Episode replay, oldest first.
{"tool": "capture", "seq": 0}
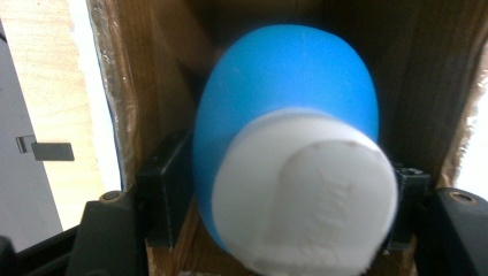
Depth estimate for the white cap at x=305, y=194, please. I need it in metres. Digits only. 0.055
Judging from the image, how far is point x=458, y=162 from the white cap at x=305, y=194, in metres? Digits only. 0.050
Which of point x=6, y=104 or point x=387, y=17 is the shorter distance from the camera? point x=387, y=17
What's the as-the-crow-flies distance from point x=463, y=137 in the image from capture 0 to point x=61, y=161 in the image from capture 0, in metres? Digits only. 0.343
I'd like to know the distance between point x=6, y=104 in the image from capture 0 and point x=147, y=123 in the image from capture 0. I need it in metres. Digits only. 1.190
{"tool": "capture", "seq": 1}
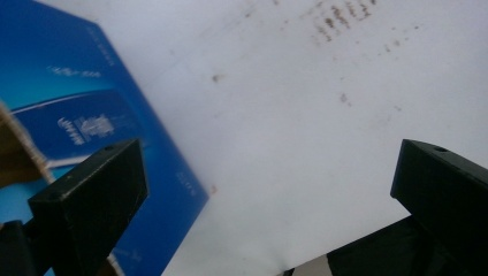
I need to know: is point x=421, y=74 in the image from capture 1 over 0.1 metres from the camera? Yes
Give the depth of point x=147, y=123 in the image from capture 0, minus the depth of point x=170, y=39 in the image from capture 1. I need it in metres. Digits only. -0.198
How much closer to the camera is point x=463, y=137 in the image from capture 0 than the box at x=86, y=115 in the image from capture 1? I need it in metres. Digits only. 0.128
